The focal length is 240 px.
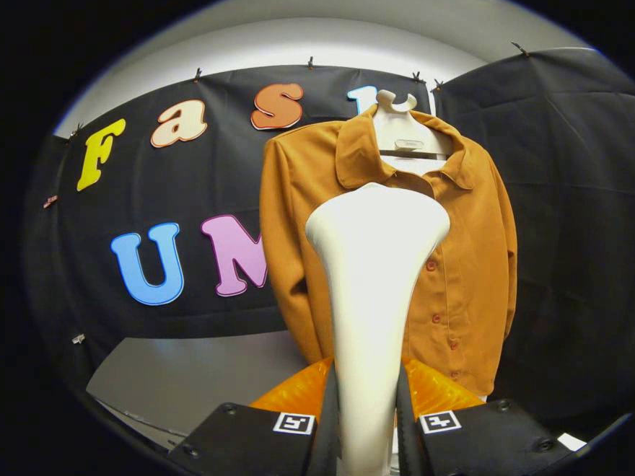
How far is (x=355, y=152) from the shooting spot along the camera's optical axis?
0.301m

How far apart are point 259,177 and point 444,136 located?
0.659 m

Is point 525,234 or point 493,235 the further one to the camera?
point 525,234

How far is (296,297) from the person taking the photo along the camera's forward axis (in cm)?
29.6

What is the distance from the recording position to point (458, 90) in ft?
2.767

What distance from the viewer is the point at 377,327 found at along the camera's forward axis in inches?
4.16

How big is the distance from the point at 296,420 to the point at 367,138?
33.7cm

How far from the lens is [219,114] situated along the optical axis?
2.507 ft

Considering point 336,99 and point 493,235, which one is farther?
point 336,99

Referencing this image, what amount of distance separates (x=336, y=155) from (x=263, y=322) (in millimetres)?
765

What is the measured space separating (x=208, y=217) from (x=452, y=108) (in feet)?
4.223

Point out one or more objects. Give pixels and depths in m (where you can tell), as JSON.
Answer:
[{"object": "mustard-brown shirt", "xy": [472, 260], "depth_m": 0.319}, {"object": "white steamer", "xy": [374, 288], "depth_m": 0.111}, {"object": "white hanger", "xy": [403, 134]}, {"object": "black cloth wall", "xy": [587, 203]}]

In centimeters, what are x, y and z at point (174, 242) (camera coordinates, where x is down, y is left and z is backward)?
(0.7, 52.6, -74.8)

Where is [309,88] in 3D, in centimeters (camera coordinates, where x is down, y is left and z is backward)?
(-76.8, 8.4, -85.7)

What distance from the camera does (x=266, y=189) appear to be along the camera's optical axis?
31.4cm

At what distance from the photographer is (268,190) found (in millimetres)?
313

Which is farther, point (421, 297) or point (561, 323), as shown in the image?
point (561, 323)

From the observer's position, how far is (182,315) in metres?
0.752
